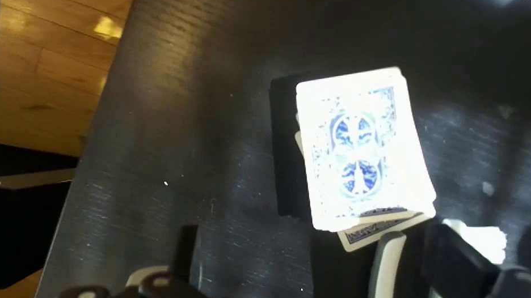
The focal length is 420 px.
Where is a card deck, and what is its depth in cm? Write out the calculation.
Position in the image: (364, 153)
Endpoints: (348, 74), (379, 239)
Apparent size = √((379 − 348)² + (239 − 74)²) = 168 px
Physical size ≈ 11.2 cm
Distance = focal length × physical size ÷ apparent size = 420 × 11.2 ÷ 168 = 28.0 cm
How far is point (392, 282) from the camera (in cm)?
27.8
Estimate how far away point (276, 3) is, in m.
0.270
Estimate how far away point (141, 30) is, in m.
0.275
